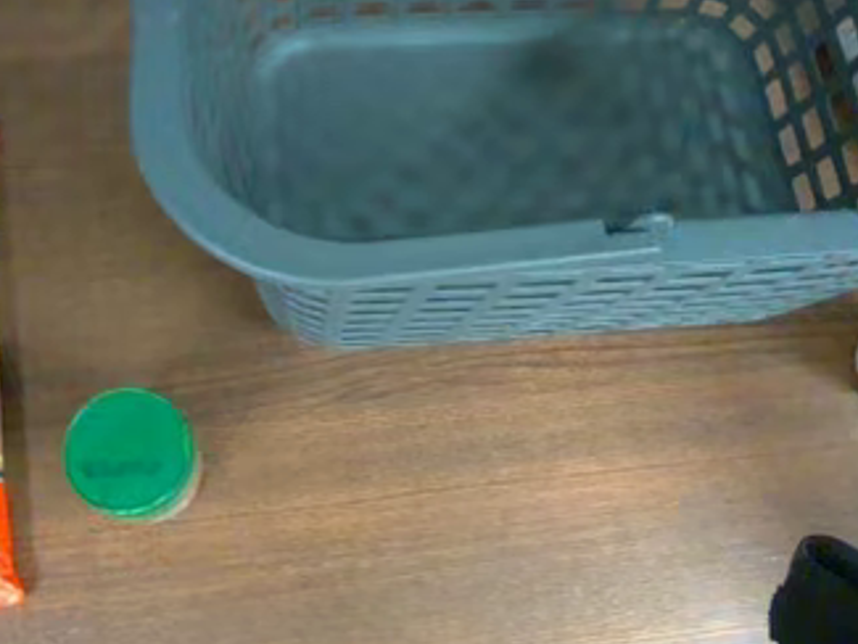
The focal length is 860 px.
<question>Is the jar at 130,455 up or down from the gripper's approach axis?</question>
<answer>down</answer>
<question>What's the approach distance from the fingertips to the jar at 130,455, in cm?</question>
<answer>28.9 cm</answer>
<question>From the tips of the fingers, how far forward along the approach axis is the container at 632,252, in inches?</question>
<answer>7.4 in</answer>
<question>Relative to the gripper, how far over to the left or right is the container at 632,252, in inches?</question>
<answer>3.8 in right</answer>
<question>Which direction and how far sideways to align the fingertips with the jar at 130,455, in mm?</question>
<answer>109 mm left</answer>
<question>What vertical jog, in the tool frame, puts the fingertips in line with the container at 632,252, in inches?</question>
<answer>1.5 in down</answer>
